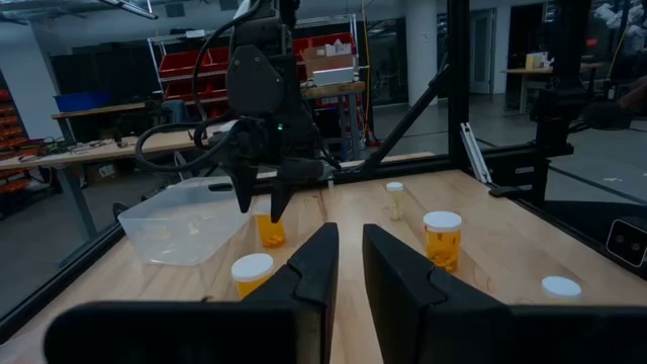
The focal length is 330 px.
the white cap at (253, 267) horizontal side vs hand = Left
the white cap at (253, 267) ahead of fingertips along the tool axis = 20 cm
Image-frame vertical shift to point the fingers at the white cap at (253, 267) = Down
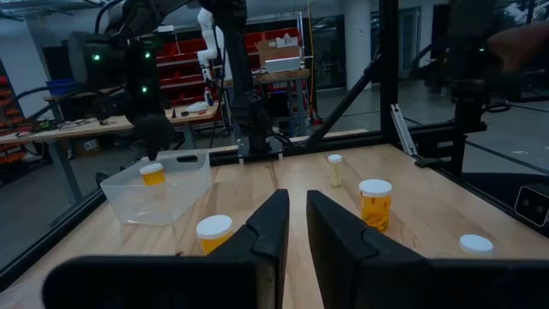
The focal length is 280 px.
the white cap at (214, 227) horizontal side vs hand = Left
the white cap at (214, 227) ahead of fingertips along the tool axis = 20 cm
Image-frame vertical shift to point the fingers at the white cap at (214, 227) = Down
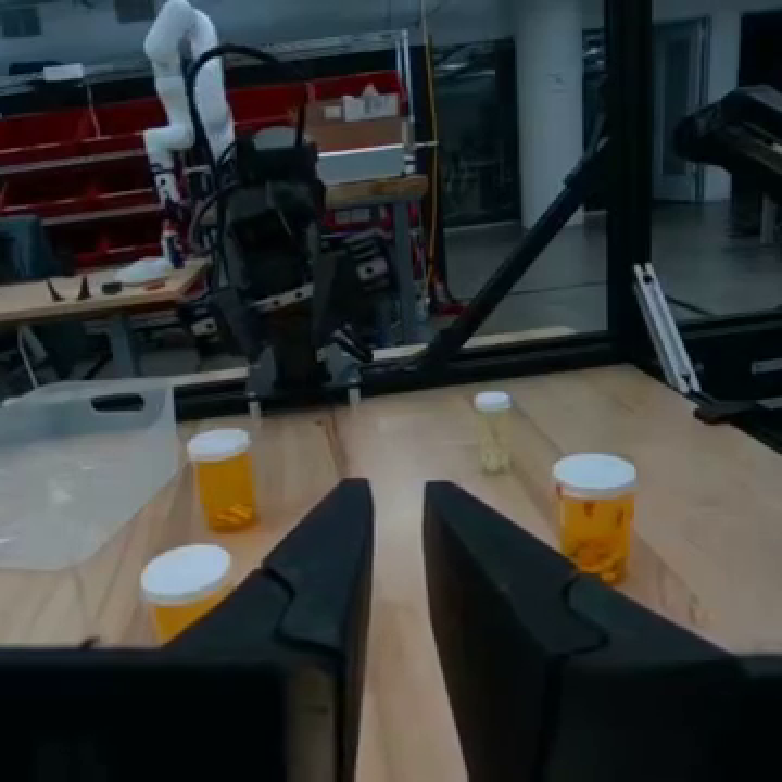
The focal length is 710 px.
the white cap at (187, 574) horizontal side vs hand = Left
the white cap at (187, 574) ahead of fingertips along the tool axis = 20 cm
Image-frame vertical shift to point the fingers at the white cap at (187, 574) = Down
